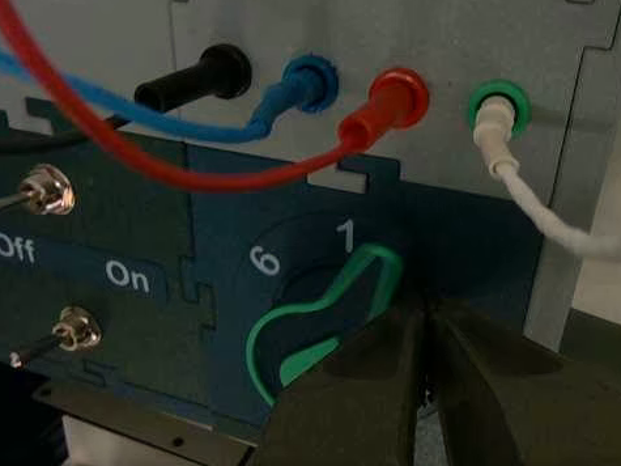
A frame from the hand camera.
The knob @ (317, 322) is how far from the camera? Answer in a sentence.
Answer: Judging by eye, the knob @ (317, 322) is 14.8 cm from the camera.
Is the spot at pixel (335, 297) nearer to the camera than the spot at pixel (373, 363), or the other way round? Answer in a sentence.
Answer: The nearer to the camera, of the spot at pixel (373, 363) and the spot at pixel (335, 297), is the spot at pixel (373, 363).
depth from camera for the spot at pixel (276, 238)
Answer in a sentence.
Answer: The spot at pixel (276, 238) appears at a camera distance of 16.3 cm.
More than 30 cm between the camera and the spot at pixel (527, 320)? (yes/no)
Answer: no
